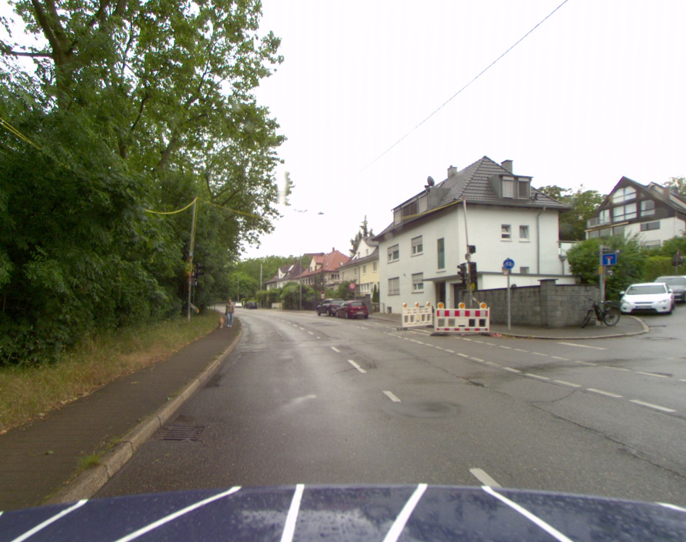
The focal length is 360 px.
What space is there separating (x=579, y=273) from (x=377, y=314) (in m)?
14.9

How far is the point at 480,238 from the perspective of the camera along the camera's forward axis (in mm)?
25664

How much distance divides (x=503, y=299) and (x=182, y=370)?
1484cm

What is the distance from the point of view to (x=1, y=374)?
5.85 m

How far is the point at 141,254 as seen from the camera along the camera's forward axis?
23.4ft

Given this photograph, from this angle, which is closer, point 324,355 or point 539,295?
point 324,355

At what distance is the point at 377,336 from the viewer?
1552 centimetres

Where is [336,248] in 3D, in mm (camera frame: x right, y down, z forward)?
(-2054, -4723, 79023)

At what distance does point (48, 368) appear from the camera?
6.21 m

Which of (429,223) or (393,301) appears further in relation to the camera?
(393,301)

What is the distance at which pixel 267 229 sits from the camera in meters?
29.2

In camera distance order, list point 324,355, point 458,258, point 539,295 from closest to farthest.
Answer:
point 324,355, point 539,295, point 458,258

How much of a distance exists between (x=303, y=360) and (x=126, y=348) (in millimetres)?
4663

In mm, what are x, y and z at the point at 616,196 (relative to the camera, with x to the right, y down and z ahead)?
(39163, -10459, 59120)

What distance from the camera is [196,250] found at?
50.8ft

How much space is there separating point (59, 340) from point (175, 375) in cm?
262

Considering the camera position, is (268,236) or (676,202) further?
(676,202)

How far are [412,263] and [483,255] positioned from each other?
6.33 meters

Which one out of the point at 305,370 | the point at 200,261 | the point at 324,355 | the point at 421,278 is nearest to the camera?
the point at 305,370

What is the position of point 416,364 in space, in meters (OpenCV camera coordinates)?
(1.77, 2.37, 9.21)

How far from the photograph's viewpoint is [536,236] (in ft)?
88.9

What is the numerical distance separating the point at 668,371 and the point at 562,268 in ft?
70.1

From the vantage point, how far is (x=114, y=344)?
348 inches
